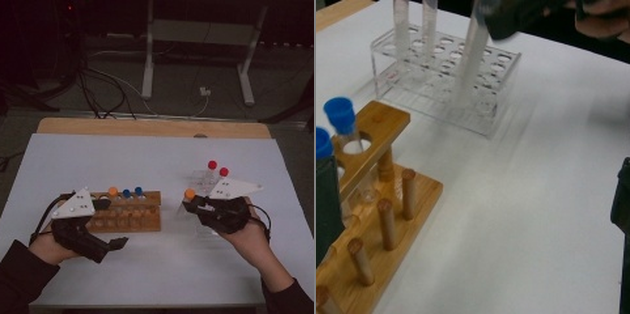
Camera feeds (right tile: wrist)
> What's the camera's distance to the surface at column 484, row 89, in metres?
0.288 metres
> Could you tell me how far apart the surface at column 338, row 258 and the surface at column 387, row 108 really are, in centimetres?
11.9 centimetres
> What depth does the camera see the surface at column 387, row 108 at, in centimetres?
21.7 centimetres
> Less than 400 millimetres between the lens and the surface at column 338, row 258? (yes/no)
yes
